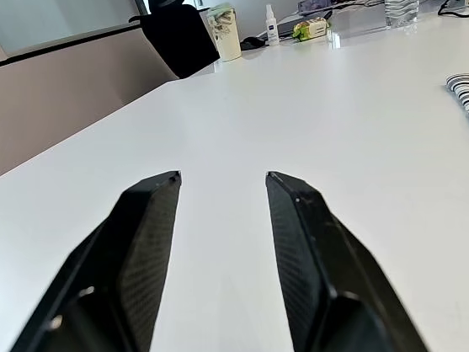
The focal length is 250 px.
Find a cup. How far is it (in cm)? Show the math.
Pixel: (226, 30)
Edges: (212, 35), (237, 29)
Size in the image = √((237 - 212)² + (35 - 29)²) = 26 px
True size ≈ 7.9 cm
Distance = focal length · true size / size in the image = 250 · 7.9 / 26 = 76.0 cm
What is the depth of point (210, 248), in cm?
18.4
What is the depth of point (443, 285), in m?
0.122
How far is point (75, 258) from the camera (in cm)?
6.0
